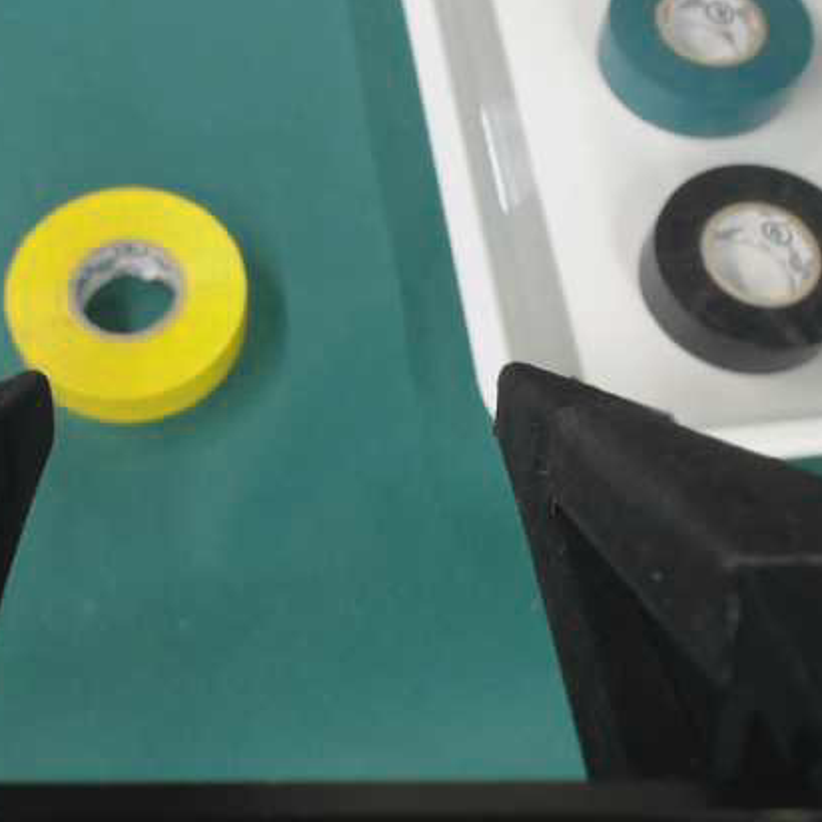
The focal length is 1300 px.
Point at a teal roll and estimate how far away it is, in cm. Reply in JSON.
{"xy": [705, 38], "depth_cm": 44.2}
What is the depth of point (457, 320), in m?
0.41
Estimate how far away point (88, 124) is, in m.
0.44
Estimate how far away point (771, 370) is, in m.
0.39
